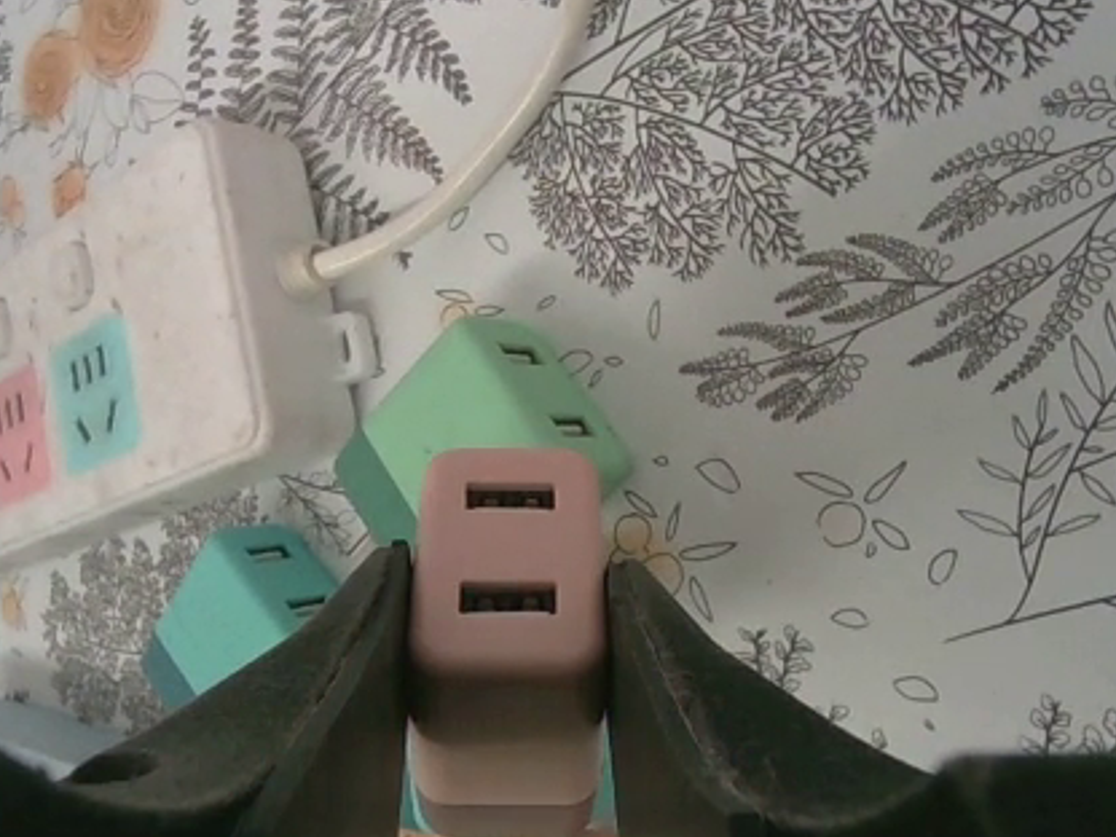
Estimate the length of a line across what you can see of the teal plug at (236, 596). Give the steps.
True size ≈ 4.9 cm
Opposite edges: (147, 675), (301, 541)
Apparent size = √((301 − 147)² + (675 − 541)²) = 204 px
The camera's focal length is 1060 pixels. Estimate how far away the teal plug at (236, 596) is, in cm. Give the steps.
Distance = focal length × true size ÷ apparent size = 1060 × 4.9 ÷ 204 = 25.5 cm
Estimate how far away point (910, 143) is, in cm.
17.0
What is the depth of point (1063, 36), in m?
0.157
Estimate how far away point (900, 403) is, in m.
0.173
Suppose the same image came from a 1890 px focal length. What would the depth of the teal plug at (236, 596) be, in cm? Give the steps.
Distance = focal length × true size ÷ apparent size = 1890 × 4.9 ÷ 204 = 45.4 cm
